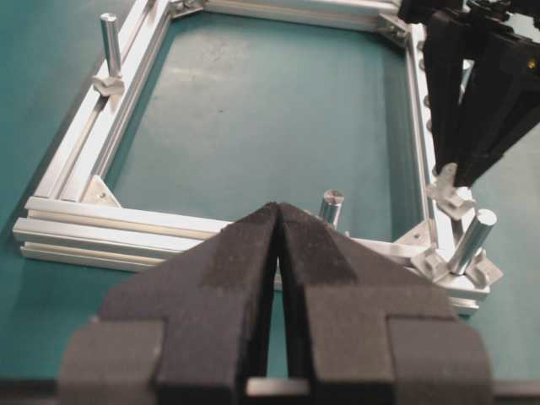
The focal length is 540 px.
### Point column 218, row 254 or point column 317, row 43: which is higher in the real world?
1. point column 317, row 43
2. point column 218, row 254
2. point column 218, row 254

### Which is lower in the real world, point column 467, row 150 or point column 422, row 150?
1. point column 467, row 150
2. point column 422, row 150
2. point column 422, row 150

